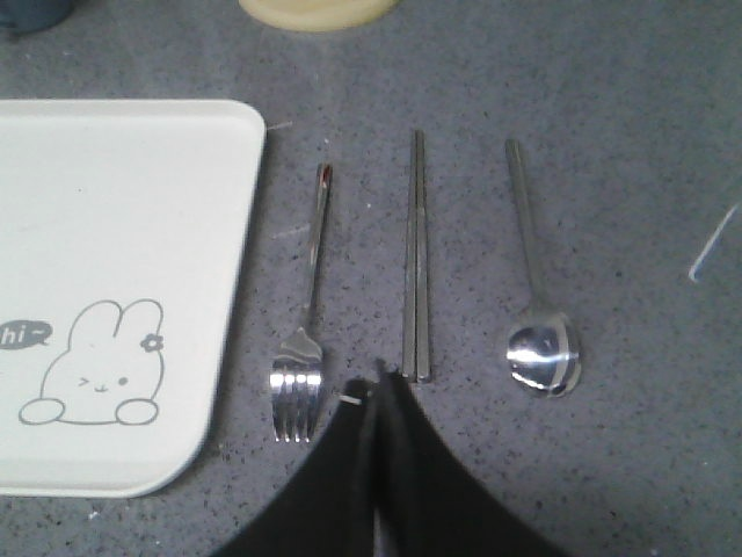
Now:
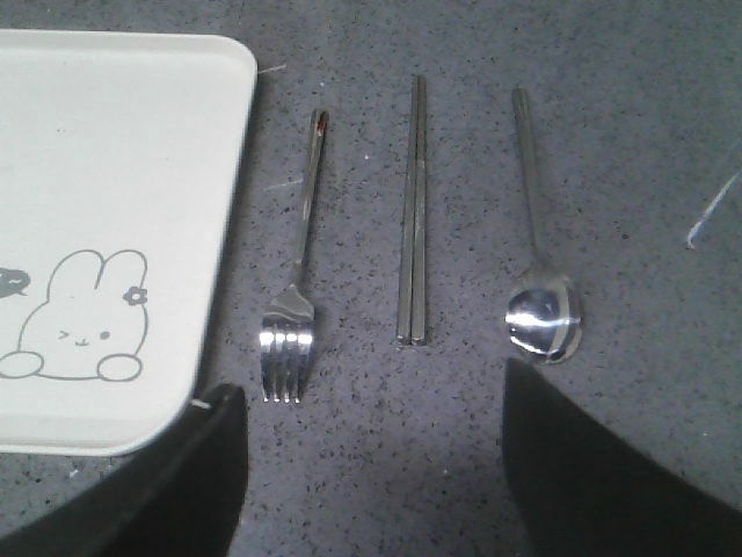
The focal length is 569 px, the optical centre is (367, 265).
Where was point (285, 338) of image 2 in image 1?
[295, 379]
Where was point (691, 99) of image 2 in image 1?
[676, 143]
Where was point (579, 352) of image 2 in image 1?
[579, 386]
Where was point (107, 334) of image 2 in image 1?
[125, 380]
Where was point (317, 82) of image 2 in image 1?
[321, 139]
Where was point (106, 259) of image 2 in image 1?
[124, 309]
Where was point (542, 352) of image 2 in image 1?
[543, 387]
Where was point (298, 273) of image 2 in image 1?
[306, 317]
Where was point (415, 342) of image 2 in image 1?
[420, 380]
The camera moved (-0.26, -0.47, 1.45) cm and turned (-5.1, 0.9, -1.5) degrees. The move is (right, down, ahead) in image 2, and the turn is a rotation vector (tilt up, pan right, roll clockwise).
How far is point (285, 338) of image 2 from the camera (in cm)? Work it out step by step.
Match in image 1: (295, 379)
Lens distortion: small
Corrected for the turn = (295, 379) rotated by (5.1, -0.9, 1.5) degrees = (285, 325)
Parallax in y = 325 - 338 = -13 px
Pixels from centre = 325 - 265 = 60 px
Depth = (focal length × move down - pixels from centre × move ahead) / parallax = (569 × (-0.47) - 60 × 1.45) / (-13) = (-267.43 - 87) / (-13) = -354.43 / (-13) = 27.3 cm
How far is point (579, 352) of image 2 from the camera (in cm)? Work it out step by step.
Match in image 1: (579, 386)
Lens distortion: small
Corrected for the turn = (579, 386) rotated by (5.1, -0.9, 1.5) degrees = (563, 339)
Parallax in x = 563 - 579 = -16 px
Pixels from centre = 563 - 367 = 196 px
Depth = (focal length × move right - pixels from centre × move ahead) / parallax = (569 × (-0.26) - 196 × 1.45) / (-16) = (-147.94 - 284.2) / (-16) = -432.14 / (-16) = 27.0 cm
